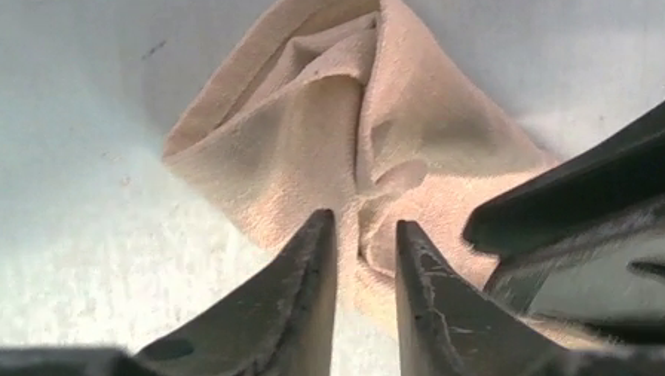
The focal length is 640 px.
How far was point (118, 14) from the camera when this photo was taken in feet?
0.515

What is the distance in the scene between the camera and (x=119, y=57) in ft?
0.523

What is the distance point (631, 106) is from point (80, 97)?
245mm

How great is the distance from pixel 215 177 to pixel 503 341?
10.0 centimetres

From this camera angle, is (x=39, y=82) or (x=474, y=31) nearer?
(x=39, y=82)

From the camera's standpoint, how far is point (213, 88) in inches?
6.68

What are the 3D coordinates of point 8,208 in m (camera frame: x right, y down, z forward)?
(-0.075, 0.005, 0.153)

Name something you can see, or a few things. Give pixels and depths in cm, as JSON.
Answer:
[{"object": "napkin", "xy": [345, 112], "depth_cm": 16.5}]

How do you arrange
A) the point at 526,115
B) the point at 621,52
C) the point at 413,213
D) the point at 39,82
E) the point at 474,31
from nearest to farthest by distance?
1. the point at 39,82
2. the point at 413,213
3. the point at 474,31
4. the point at 526,115
5. the point at 621,52

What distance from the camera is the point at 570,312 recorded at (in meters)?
0.154

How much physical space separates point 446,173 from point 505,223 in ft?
0.106

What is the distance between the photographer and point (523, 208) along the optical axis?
0.559ft

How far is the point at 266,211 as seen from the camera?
16.5cm

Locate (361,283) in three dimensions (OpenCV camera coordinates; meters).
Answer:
(0.009, 0.028, 0.192)

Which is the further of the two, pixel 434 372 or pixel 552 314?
pixel 552 314

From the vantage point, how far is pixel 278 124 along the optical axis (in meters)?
0.158

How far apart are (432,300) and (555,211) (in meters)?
0.090

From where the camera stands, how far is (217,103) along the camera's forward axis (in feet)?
0.556
